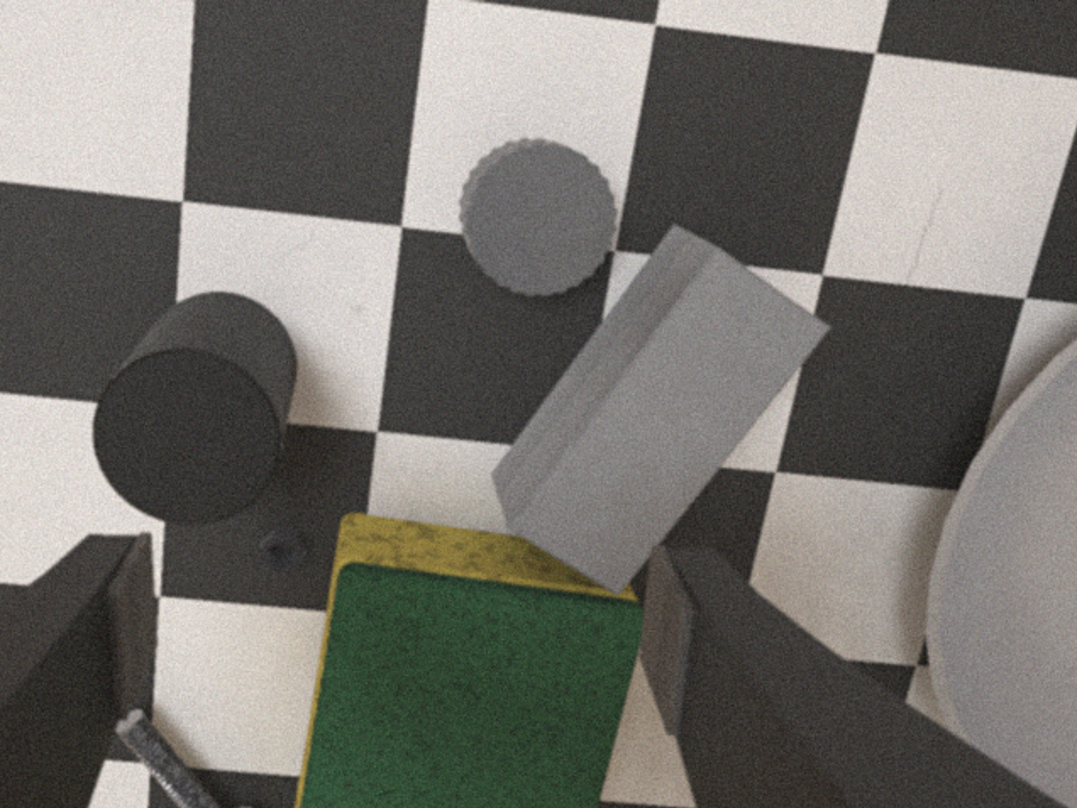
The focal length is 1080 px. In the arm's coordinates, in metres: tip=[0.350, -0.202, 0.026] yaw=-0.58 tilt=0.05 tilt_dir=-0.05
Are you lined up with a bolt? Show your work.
Bolt: pixel (168, 766)
Going straight down, the gripper lands at: (384, 366)
Offset right in the picture: about -0.051 m
Offset up in the picture: about -0.101 m
Picture right, in the arm's axes = (cos(yaw), sin(yaw)) = (cos(-0.58), sin(-0.58)) = (0.836, -0.548)
Picture up, in the arm's axes = (-sin(yaw), cos(yaw)) = (0.548, 0.836)
Move = offset right * picture right + offset up * picture up = -0.051 * (0.836, -0.548) + (-0.101) * (0.548, 0.836) = (-0.098, -0.056) m
Goal = tip + move = (0.350, -0.202) + (-0.098, -0.056) = (0.252, -0.258) m
Distance to move = sqrt((-0.098)^2 + (-0.056)^2) = 0.113 m
Lined up (within 0.02 m)? 0.113 >= 0.02, so no
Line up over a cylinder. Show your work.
Cylinder: pixel (198, 410)
Going straight down, the gripper lands at: (384, 366)
Offset right in the picture: about -0.034 m
Offset up in the picture: about 0.005 m, ignoring height (the point only appears below the landing spot because of the viewpoint)
Picture right, in the arm's axes = (cos(yaw), sin(yaw)) = (cos(-0.58), sin(-0.58)) = (0.836, -0.548)
Picture up, in the arm's axes = (-sin(yaw), cos(yaw)) = (0.548, 0.836)
Move = offset right * picture right + offset up * picture up = -0.034 * (0.836, -0.548) + 0.005 * (0.548, 0.836) = (-0.026, 0.023) m
Goal = tip + move = (0.350, -0.202) + (-0.026, 0.023) = (0.324, -0.179) m
Distance to move = sqrt((-0.026)^2 + 0.023^2) = 0.035 m
Lined up before moving (within 0.02 m)? 0.035 >= 0.02, so no
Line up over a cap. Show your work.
Cap: pixel (537, 215)
Going straight down, the gripper lands at: (384, 366)
Offset right in the picture: about 0.032 m
Offset up in the picture: about 0.037 m
Picture right, in the arm's axes = (cos(yaw), sin(yaw)) = (cos(-0.58), sin(-0.58)) = (0.836, -0.548)
Picture up, in the arm's axes = (-sin(yaw), cos(yaw)) = (0.548, 0.836)
Move = offset right * picture right + offset up * picture up = 0.032 * (0.836, -0.548) + 0.037 * (0.548, 0.836) = (0.047, 0.013) m
Goal = tip + move = (0.350, -0.202) + (0.047, 0.013) = (0.397, -0.189) m
Distance to move = sqrt(0.047^2 + 0.013^2) = 0.049 m
Lined up before moving (within 0.02 m)? 0.049 >= 0.02, so no
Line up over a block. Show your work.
Block: pixel (651, 409)
Going straight down, the gripper lands at: (384, 366)
Offset right in the picture: about 0.054 m
Offset up in the picture: about 0.001 m
Picture right, in the arm's axes = (cos(yaw), sin(yaw)) = (cos(-0.58), sin(-0.58)) = (0.836, -0.548)
Picture up, in the arm's axes = (-sin(yaw), cos(yaw)) = (0.548, 0.836)
Move = offset right * picture right + offset up * picture up = 0.054 * (0.836, -0.548) + 0.001 * (0.548, 0.836) = (0.046, -0.029) m
Goal = tip + move = (0.350, -0.202) + (0.046, -0.029) = (0.396, -0.231) m
Distance to move = sqrt(0.046^2 + (-0.029)^2) = 0.054 m
Lined up before moving (within 0.02 m)? 0.054 >= 0.02, so no
